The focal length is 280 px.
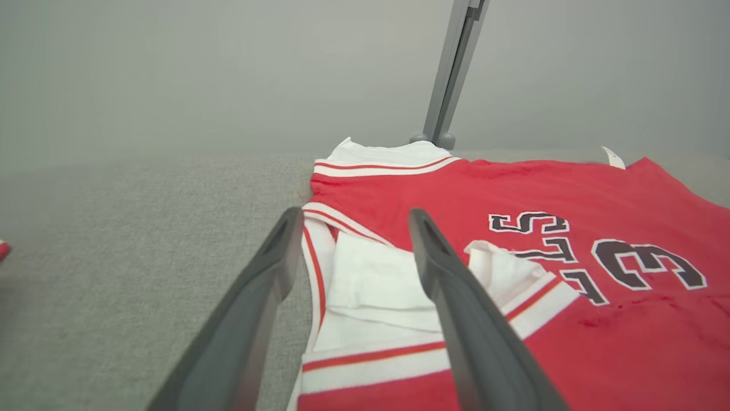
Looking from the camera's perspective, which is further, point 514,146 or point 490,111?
point 514,146

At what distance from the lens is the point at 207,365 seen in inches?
2.15

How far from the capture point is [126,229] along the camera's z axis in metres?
0.205

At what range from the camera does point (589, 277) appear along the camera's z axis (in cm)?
19.4

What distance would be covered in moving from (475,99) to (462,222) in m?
0.458

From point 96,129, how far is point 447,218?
0.674 m

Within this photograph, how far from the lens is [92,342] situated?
5.55 inches

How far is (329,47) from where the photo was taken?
1.588ft

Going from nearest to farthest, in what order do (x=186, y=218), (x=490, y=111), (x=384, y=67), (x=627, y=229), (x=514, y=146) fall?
(x=186, y=218) < (x=627, y=229) < (x=384, y=67) < (x=490, y=111) < (x=514, y=146)

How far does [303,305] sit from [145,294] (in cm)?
9.7

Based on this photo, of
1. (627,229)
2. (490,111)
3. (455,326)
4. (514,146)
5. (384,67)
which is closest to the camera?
(455,326)

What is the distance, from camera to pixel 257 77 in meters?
0.501

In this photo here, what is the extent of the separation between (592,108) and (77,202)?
2.984ft

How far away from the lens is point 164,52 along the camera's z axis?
0.454m

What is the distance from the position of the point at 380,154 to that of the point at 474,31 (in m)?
0.357

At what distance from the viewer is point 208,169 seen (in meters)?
0.283

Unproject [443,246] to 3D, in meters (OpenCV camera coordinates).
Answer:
(0.024, 0.015, 0.086)

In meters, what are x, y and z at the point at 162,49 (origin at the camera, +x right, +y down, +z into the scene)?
(-0.339, -0.250, 0.450)

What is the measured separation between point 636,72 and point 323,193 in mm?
774

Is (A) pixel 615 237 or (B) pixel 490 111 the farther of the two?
(B) pixel 490 111

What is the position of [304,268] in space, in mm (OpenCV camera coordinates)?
(-40, 46, 186)

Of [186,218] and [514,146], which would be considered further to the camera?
[514,146]

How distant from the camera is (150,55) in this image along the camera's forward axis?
1.488 feet
